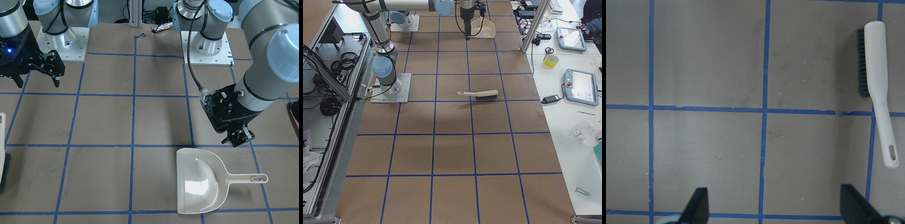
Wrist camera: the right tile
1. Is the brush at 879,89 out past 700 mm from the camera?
No.
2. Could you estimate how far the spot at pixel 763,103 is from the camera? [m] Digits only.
0.464
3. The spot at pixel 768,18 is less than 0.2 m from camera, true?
No.
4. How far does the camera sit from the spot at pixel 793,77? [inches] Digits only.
18.1
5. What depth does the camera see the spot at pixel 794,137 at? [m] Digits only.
0.471
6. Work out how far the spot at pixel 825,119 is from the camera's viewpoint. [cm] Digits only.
46.8
